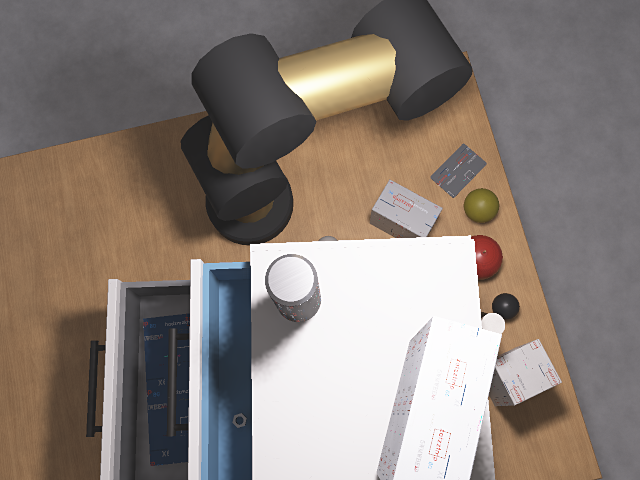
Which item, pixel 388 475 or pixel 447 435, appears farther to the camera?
pixel 388 475

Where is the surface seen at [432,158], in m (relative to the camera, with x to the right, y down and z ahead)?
(0.192, -0.139, 1.191)

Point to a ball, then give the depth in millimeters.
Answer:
(481,205), 1112 millimeters

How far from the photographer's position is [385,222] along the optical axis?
3.637 feet

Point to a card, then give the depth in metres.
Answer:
(458, 170), 1.184 metres

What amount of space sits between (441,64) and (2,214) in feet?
2.592

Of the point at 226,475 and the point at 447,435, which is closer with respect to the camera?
the point at 447,435

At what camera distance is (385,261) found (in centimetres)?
83.1

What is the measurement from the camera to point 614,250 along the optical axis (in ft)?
5.859

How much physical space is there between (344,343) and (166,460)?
0.336 m

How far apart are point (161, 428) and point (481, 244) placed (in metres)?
0.548

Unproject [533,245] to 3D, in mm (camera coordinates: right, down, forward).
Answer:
(548, 14, 1795)

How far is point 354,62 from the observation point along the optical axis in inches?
32.85

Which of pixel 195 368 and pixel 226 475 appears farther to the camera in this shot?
pixel 226 475

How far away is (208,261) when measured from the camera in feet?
3.804

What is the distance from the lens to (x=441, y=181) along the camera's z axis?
118.0cm

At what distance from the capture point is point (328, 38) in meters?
1.953

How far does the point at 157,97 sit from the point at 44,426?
1071 mm

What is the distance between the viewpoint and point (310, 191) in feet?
3.883
